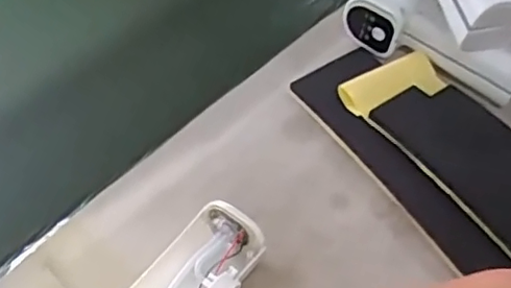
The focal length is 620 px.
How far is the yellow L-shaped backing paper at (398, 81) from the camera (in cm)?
58.4
